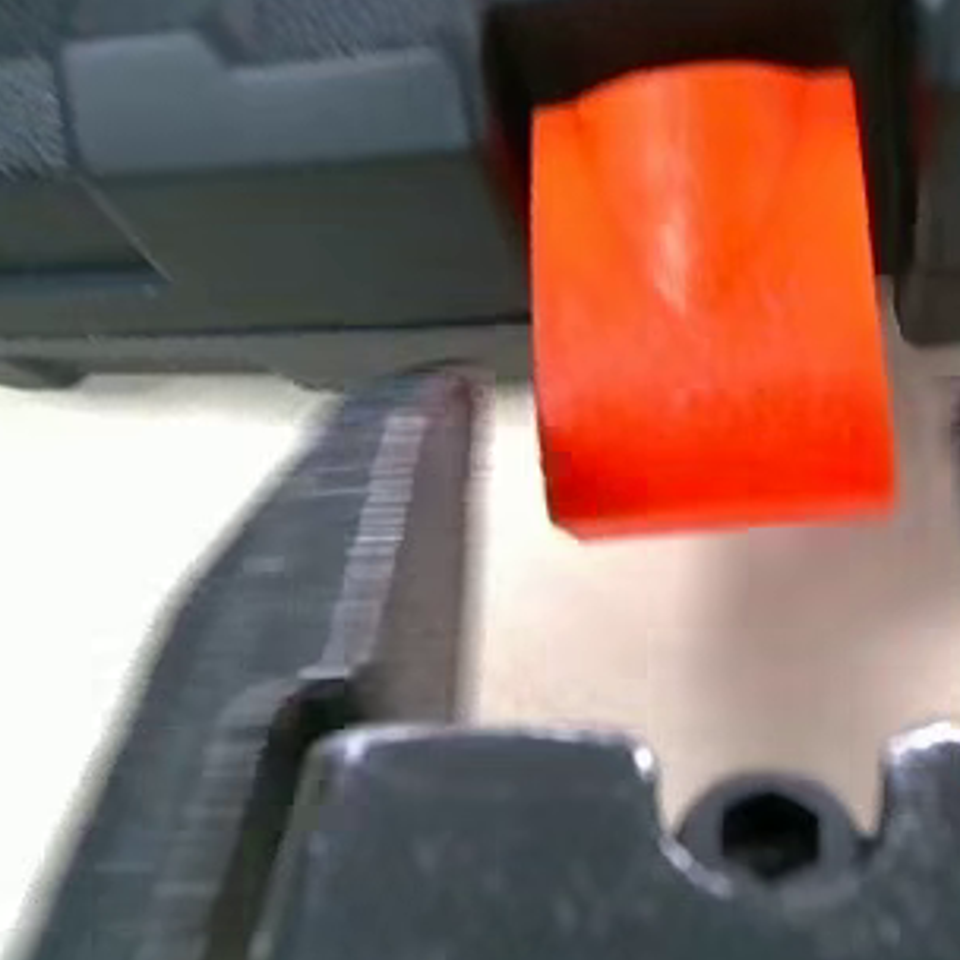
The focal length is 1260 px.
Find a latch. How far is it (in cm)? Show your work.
Pixel: (705, 295)
Edge pixels: (685, 65), (724, 528)
Size in pixels = √((724 - 685)² + (528 - 65)²) = 465 px
Actual size ≈ 3.8 cm
Depth = focal length × actual size / size in pixels = 1260 × 3.8 / 465 = 10.3 cm
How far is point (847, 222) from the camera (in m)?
0.101
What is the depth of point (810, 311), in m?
0.099
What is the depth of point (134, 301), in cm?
13.6
